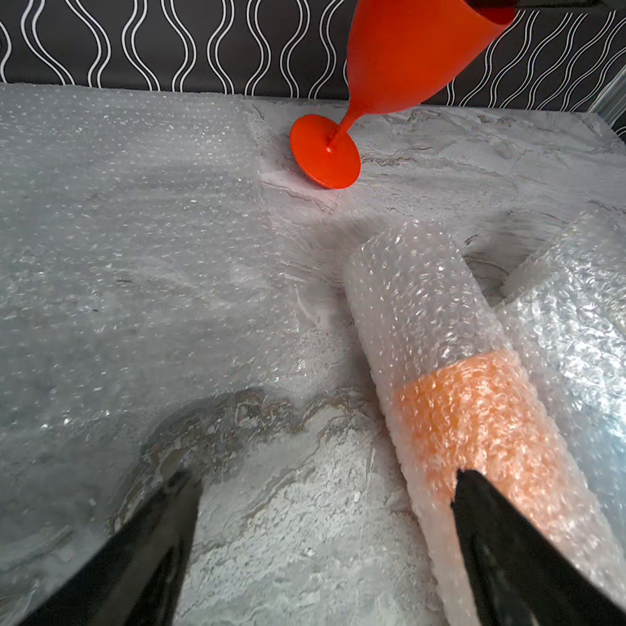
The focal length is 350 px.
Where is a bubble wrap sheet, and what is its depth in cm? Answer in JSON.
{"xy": [464, 411], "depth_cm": 18.3}
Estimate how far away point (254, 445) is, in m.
0.224
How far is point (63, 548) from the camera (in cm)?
17.8
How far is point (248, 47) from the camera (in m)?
0.374
